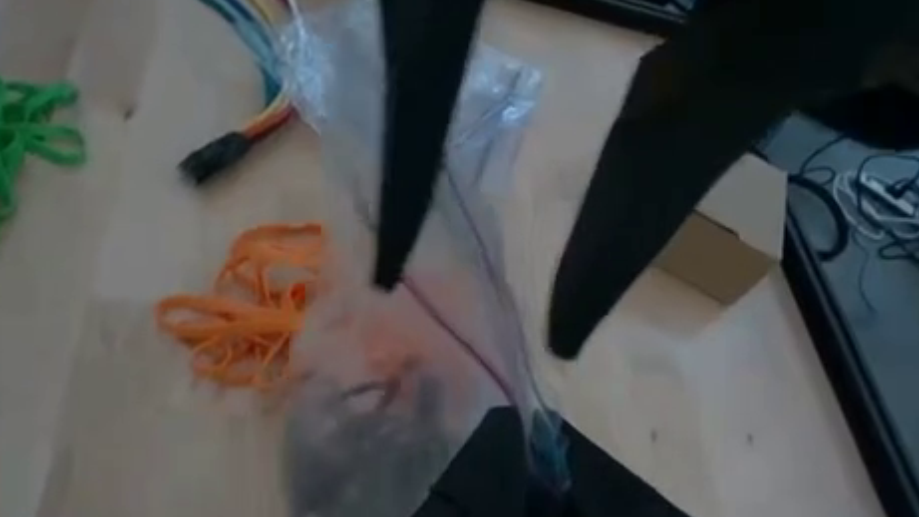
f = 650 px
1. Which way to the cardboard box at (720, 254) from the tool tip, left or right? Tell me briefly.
The cardboard box? right.
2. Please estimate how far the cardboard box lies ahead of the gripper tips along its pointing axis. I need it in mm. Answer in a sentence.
That'd be 330 millimetres.
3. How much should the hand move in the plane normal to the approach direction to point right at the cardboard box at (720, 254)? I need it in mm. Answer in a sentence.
Move 169 millimetres right and 53 millimetres down.
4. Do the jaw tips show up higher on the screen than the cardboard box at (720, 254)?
No.
